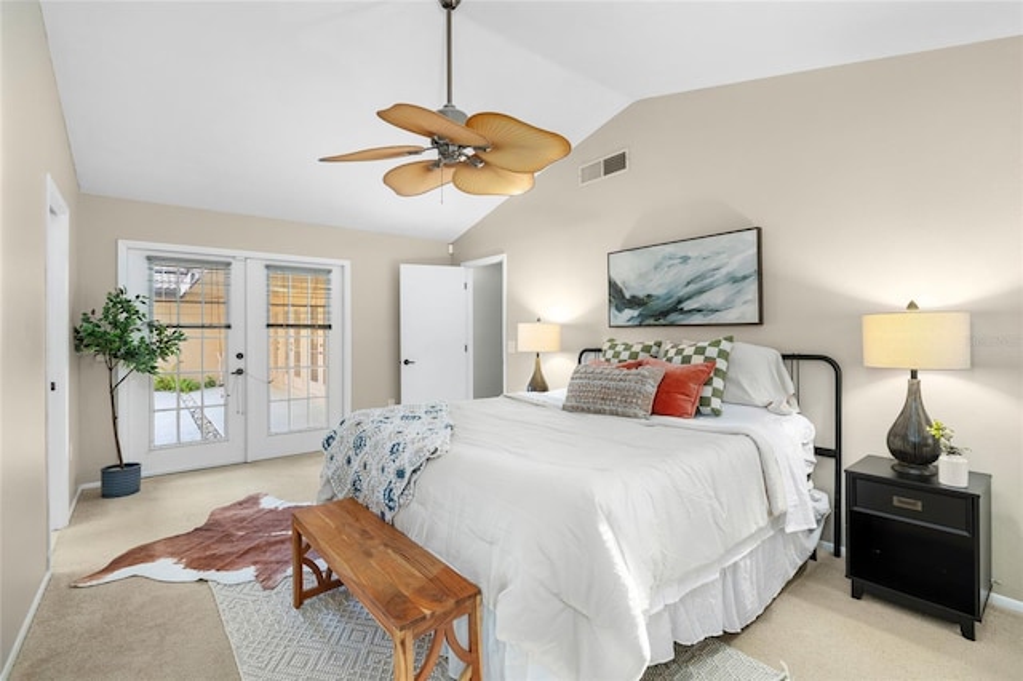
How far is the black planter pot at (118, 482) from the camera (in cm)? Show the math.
Edges: (100, 480), (141, 480)
Real size: about 31.5 cm
Size in pixels = 141 - 100 = 41 px
Focal length: about 500 px
Depth = focal length * real size / size in pixels = 500 * 31.5 / 41 = 384.1 cm
